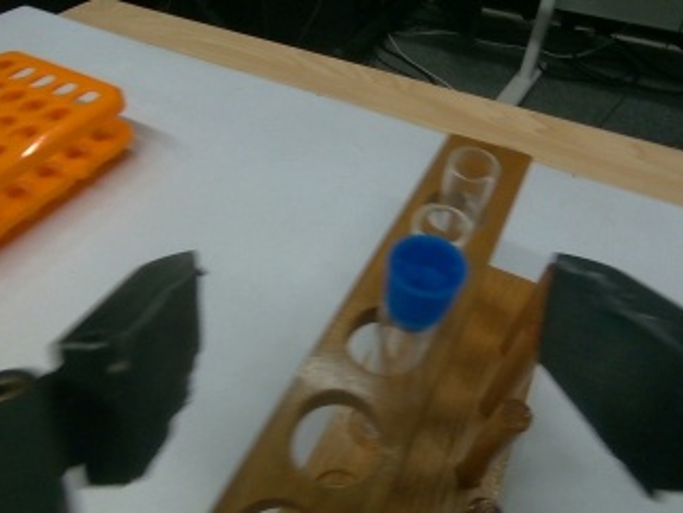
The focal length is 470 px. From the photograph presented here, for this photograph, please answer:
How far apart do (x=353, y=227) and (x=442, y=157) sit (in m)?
0.100

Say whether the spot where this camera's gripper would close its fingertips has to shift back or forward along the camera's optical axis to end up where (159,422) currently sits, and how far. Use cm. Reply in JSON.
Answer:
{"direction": "back", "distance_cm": 4.1}

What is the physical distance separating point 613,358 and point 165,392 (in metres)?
0.071

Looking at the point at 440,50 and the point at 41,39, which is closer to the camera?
the point at 41,39

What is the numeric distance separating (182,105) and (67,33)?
0.680 ft

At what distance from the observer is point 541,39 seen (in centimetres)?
145.7

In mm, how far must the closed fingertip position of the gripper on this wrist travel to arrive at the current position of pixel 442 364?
36

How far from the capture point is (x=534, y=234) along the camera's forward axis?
277mm

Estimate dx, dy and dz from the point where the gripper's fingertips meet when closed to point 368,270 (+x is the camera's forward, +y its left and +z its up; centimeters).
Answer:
(3.7, -0.4, 0.2)

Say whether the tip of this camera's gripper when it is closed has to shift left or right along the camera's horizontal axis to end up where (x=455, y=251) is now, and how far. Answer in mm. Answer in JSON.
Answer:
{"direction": "right", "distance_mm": 20}

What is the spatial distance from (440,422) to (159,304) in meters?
0.148

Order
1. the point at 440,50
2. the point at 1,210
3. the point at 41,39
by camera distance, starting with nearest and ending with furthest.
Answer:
the point at 1,210, the point at 41,39, the point at 440,50

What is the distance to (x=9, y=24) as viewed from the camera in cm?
47.8

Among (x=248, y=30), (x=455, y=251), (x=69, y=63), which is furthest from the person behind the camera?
(x=248, y=30)

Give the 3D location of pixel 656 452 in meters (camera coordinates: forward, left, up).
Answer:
(0.067, -0.045, -0.028)

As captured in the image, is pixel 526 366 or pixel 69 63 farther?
pixel 69 63

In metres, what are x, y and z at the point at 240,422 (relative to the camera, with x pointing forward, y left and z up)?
(0.202, 0.045, -0.073)

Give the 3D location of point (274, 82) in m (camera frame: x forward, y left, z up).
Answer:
(0.392, 0.057, 0.148)

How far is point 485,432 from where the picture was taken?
0.141 m

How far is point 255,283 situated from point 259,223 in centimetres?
4.6

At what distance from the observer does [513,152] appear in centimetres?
18.7

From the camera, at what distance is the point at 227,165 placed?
0.320 metres

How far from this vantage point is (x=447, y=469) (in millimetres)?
176

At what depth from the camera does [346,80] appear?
1.426 feet

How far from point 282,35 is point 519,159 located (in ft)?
4.916

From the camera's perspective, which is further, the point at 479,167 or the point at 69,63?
the point at 69,63

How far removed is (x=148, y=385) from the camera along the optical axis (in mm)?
67
